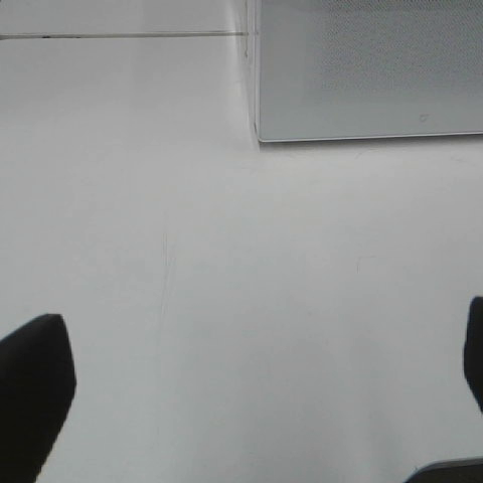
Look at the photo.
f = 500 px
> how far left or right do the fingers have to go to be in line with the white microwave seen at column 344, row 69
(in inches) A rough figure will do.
3 in to the right.
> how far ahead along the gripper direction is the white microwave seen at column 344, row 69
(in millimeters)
392 mm.
